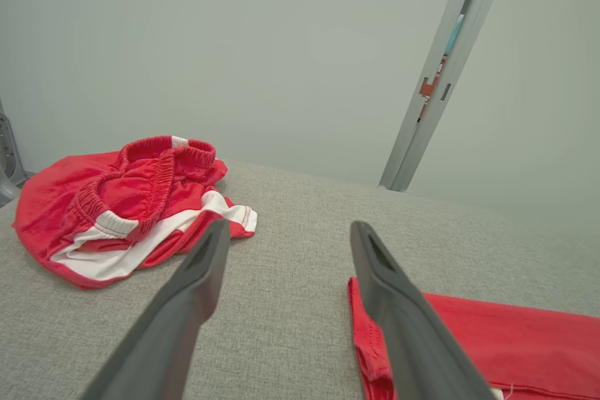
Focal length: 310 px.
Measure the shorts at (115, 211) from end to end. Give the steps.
Physical size ≈ 18.4 cm
Endpoints: (22, 243), (225, 174)
Apparent size = √((225 - 22)² + (243 - 174)²) = 214 px
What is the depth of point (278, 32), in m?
0.602
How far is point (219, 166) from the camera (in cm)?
34.7
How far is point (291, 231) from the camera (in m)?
0.305
